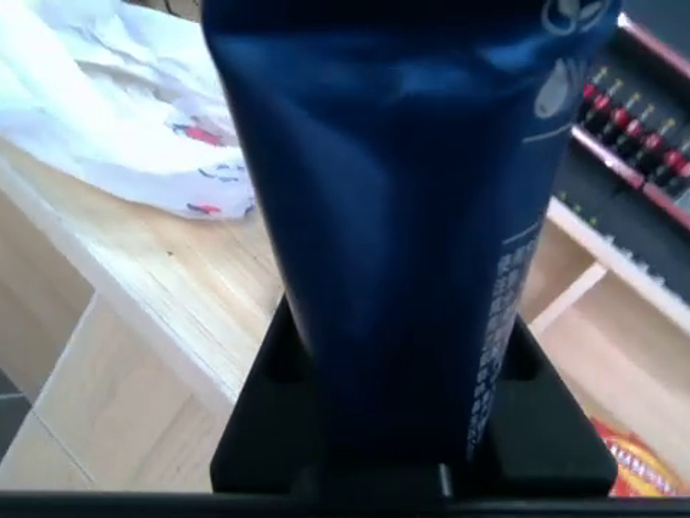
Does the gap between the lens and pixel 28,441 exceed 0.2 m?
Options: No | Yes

Yes

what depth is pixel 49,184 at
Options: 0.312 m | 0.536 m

0.312 m

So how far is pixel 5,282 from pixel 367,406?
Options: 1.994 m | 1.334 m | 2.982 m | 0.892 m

1.334 m

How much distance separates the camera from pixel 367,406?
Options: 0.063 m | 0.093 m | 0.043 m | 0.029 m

0.063 m

